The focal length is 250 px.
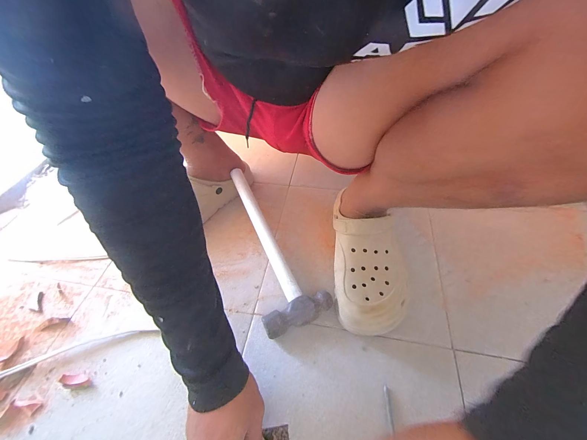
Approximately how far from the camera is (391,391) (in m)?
0.319

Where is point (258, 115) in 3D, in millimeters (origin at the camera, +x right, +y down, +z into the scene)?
(-51, -150, 365)

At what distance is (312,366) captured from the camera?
34.6 cm

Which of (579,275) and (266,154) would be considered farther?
(266,154)

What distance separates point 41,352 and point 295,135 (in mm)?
484

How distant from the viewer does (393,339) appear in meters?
0.360

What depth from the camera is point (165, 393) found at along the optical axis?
332mm

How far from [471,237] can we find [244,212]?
44.0 centimetres

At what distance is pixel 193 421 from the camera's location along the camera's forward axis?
0.256 meters

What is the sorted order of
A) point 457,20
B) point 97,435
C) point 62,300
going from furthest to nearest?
point 62,300 → point 97,435 → point 457,20

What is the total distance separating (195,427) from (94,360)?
0.702ft

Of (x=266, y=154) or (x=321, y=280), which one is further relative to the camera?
(x=266, y=154)

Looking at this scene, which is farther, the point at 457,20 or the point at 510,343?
the point at 510,343

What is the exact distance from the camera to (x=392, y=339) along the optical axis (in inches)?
14.17

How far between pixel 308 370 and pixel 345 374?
49mm

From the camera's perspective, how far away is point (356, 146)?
0.269 metres

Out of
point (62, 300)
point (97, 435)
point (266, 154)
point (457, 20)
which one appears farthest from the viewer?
point (266, 154)

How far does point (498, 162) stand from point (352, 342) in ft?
0.985

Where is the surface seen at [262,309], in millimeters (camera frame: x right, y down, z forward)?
(-49, 143, 402)

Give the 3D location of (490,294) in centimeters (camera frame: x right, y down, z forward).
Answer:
(30.6, 11.6, 39.4)

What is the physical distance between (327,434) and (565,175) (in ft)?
1.102

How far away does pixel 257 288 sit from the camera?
1.394 ft

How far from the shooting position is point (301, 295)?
38.0 cm
